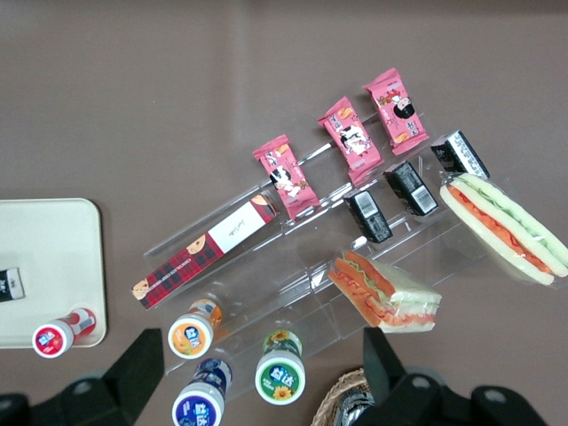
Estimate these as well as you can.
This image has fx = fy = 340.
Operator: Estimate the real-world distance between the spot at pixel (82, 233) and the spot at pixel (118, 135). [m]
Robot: Approx. 0.187 metres.
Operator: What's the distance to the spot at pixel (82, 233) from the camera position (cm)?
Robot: Approx. 60.3 centimetres.
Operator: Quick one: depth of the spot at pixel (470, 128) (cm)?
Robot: Approx. 57.5 centimetres.
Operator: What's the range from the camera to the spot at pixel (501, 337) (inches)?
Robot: Approx. 23.5 inches.
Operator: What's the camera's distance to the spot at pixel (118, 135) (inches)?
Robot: Approx. 23.4 inches.
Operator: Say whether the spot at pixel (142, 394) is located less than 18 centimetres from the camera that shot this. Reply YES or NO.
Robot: YES.
